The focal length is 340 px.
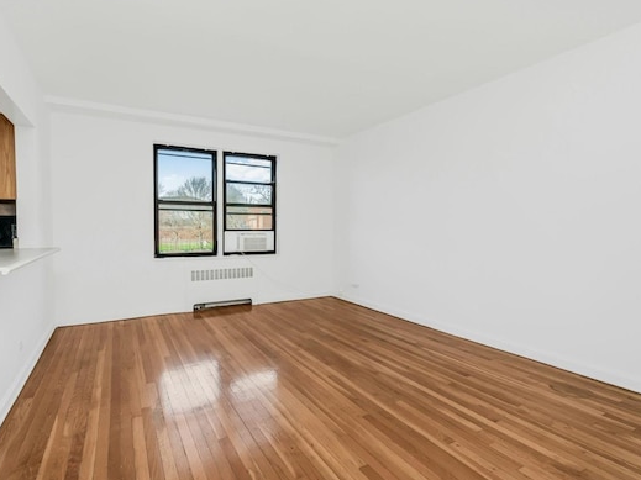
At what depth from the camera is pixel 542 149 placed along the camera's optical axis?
11.4 feet

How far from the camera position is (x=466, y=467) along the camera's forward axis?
195 centimetres

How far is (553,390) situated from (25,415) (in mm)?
4092

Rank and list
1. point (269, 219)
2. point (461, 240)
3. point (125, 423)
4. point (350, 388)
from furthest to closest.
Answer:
point (269, 219) > point (461, 240) > point (350, 388) > point (125, 423)

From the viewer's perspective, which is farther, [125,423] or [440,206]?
[440,206]

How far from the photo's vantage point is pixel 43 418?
241cm

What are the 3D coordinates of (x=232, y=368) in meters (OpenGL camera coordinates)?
(-0.84, -1.23, -3.28)

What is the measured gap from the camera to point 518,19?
270 centimetres

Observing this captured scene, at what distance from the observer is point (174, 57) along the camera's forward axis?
10.8 feet

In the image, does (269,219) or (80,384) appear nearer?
(80,384)

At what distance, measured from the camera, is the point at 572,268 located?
10.6ft

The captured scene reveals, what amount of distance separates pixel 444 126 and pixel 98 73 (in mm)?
4102

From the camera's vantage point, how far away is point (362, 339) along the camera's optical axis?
164 inches

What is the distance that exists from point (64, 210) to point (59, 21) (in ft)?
8.90

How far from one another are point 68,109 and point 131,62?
1.80 meters

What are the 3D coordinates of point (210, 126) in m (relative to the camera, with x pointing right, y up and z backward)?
(-1.70, 1.76, -5.27)

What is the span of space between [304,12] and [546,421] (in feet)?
11.4

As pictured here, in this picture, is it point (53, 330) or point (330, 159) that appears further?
point (330, 159)

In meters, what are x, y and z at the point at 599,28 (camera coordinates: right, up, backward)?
(2.35, 1.78, -2.86)

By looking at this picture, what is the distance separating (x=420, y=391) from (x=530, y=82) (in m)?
3.28

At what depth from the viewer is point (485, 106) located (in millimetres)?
3984

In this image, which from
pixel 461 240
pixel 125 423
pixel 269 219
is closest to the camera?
pixel 125 423

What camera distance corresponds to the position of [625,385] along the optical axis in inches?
115
